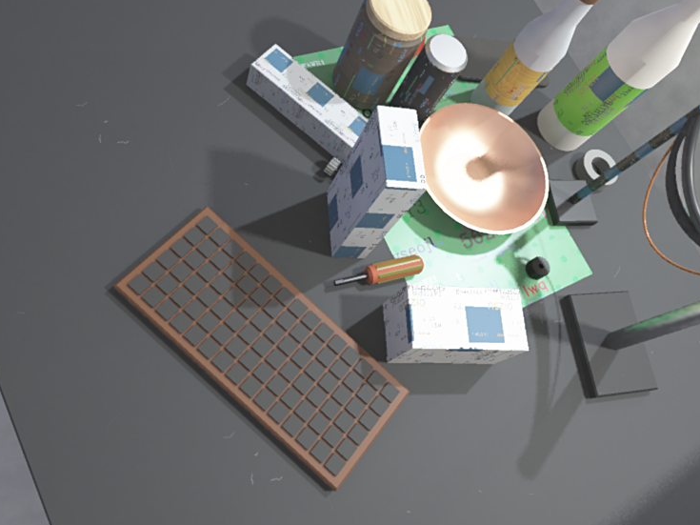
The range from the camera to the bottle seen at (630, 66) is 71.5 centimeters.
The straight-line distance between the bottle seen at (630, 66) and the bowl seen at (483, 169) is 21.1 centimeters.
The distance from the camera to the bowl seen at (483, 169) comes out to 80.9 centimeters.
The depth of pixel (576, 208) is 82.0 centimeters.
From the viewpoint of this photo, pixel (690, 174) is 64.3 centimeters away.
